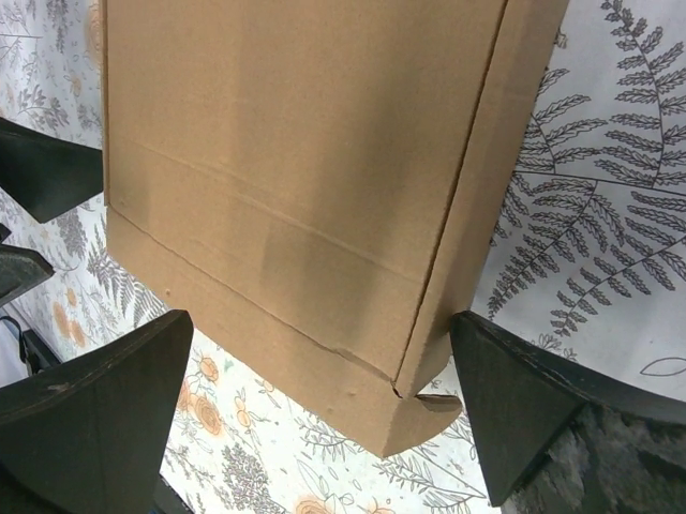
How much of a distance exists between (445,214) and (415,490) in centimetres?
13.8

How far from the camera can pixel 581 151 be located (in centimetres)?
13.4

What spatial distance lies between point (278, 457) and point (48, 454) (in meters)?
0.216

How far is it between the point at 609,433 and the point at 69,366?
98 mm

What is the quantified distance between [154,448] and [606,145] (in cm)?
14.5

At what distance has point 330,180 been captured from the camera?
150 mm

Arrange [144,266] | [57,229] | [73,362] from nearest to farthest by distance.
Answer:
[73,362] → [144,266] → [57,229]

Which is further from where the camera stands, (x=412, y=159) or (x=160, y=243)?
(x=160, y=243)

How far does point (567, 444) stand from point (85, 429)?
0.281 ft

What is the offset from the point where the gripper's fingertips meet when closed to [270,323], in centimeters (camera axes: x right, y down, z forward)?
(-2.2, 0.7, 3.4)

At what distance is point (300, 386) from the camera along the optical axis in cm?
17.9

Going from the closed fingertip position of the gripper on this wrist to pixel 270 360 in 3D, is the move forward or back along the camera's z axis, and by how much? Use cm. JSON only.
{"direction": "forward", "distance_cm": 3.9}

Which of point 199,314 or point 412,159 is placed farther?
point 199,314

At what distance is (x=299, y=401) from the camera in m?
0.181

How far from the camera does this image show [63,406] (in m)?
0.075

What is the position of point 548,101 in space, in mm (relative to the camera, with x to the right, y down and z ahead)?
(59, -45, 136)

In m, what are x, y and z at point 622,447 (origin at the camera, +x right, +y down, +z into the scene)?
(0.039, 0.027, 0.066)

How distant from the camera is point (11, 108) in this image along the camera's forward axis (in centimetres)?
41.5

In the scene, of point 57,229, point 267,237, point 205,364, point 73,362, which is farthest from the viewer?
point 57,229

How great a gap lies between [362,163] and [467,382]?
0.072 metres

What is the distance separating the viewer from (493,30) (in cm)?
11.2

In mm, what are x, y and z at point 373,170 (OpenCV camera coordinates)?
(9, -26, 139)

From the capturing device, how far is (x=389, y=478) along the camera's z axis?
213 mm

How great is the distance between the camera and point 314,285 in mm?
164

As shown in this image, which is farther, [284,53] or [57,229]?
[57,229]

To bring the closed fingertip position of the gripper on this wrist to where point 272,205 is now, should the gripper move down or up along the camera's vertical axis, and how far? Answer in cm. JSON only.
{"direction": "up", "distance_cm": 3.9}

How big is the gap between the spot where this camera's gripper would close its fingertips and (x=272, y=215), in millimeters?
45
